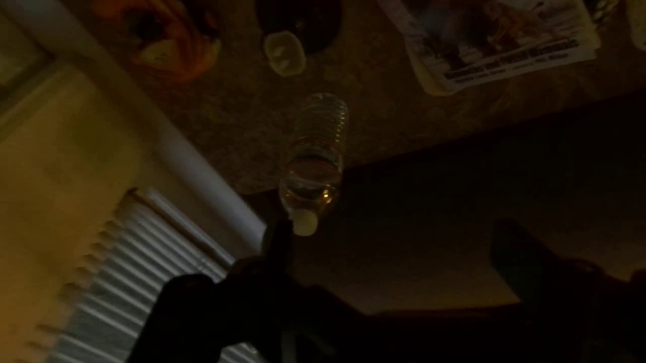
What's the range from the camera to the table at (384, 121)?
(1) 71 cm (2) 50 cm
(2) 50 cm
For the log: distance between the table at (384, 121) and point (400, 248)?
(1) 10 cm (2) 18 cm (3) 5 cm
(2) 18 cm
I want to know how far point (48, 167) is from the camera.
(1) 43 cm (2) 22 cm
(1) 43 cm
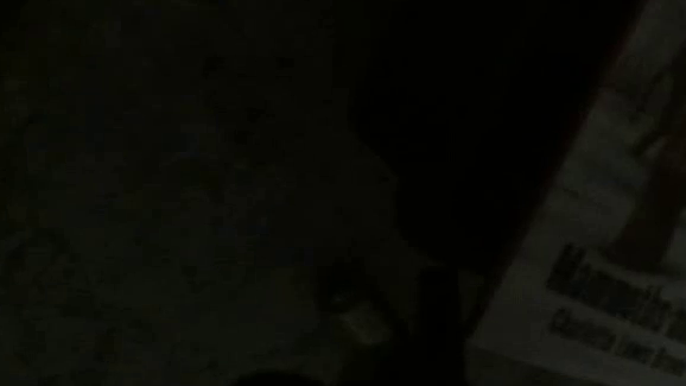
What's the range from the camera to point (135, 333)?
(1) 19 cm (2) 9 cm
(1) 19 cm
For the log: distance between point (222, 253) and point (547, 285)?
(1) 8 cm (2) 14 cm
(1) 8 cm
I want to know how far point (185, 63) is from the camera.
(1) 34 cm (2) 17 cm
(2) 17 cm
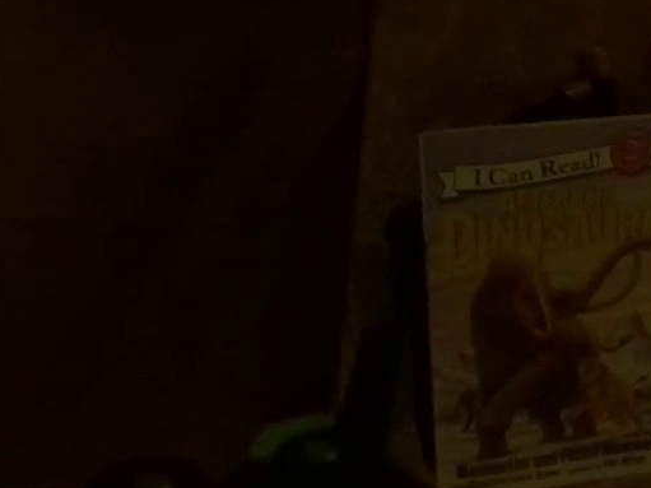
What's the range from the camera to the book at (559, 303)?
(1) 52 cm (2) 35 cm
(1) 52 cm
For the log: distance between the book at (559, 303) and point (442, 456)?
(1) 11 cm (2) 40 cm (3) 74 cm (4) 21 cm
(1) 11 cm
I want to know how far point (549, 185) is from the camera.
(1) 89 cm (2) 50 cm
(2) 50 cm
